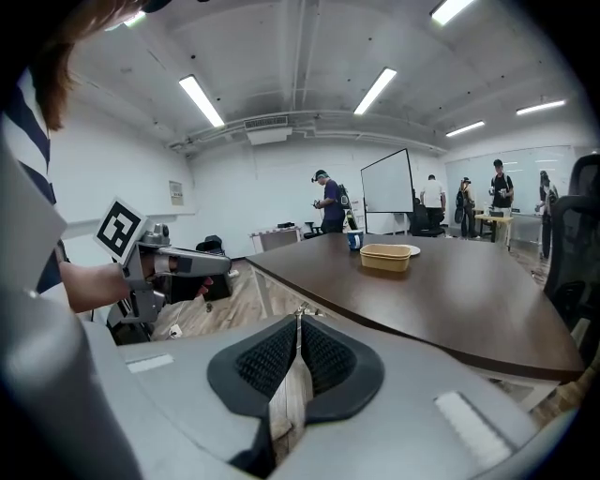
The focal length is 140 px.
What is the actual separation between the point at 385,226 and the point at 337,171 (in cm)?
225.6

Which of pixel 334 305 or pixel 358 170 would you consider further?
pixel 358 170

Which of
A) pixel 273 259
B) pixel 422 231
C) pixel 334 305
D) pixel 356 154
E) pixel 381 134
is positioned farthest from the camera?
pixel 356 154

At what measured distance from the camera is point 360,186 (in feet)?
12.88

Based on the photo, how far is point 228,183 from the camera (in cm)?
331.9

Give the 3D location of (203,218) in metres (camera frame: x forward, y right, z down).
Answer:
(3.300, -2.542, -0.580)

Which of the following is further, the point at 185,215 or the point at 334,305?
the point at 185,215

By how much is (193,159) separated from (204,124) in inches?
56.31

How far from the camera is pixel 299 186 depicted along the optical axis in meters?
3.64

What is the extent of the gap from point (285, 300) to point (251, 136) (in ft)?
11.18

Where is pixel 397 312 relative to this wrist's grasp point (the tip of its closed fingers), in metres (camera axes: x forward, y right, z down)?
(0.134, 0.209, 0.096)

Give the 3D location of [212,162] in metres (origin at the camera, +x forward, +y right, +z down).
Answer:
(3.145, -2.345, -2.090)

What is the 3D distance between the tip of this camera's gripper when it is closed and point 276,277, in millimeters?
473

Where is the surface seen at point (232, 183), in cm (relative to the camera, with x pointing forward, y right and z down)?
(334.1, -175.2, -150.2)

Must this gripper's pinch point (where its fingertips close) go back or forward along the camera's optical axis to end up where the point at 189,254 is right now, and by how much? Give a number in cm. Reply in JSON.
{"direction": "forward", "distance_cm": 4.7}

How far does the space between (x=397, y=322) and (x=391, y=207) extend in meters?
2.53

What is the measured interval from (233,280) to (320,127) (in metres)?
4.06

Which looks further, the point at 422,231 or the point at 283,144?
the point at 283,144

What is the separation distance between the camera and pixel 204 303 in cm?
174.0

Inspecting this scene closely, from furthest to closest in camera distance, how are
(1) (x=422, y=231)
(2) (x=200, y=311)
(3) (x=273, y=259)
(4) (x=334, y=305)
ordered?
(1) (x=422, y=231)
(2) (x=200, y=311)
(3) (x=273, y=259)
(4) (x=334, y=305)

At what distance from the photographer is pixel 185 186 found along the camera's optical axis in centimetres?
278.3

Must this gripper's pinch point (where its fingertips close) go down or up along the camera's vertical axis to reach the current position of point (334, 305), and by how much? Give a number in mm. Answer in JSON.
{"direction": "down", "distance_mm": 104}

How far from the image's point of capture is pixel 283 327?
0.290 feet

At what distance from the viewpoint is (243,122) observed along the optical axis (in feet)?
7.92

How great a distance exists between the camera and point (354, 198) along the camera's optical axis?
152.22 inches

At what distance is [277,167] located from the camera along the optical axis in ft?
11.42

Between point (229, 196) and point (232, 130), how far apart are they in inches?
62.84
